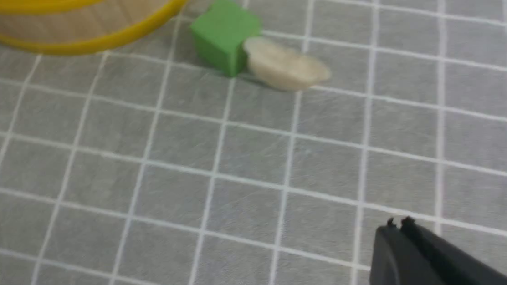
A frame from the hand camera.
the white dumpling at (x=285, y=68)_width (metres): 0.030
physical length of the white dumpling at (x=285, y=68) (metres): 0.052
